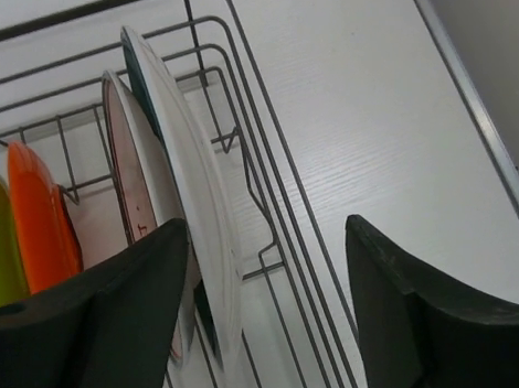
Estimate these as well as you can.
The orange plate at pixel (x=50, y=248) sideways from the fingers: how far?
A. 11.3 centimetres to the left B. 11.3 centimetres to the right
A. 11.3 centimetres to the left
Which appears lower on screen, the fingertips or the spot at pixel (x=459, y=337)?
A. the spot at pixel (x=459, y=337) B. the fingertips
A. the spot at pixel (x=459, y=337)
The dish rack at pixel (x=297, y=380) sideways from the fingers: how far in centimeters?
1.7 centimetres to the right
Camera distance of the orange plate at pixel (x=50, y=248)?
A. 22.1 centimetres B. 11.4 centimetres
A. 22.1 centimetres
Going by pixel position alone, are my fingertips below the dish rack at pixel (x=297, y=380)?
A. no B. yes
A. no
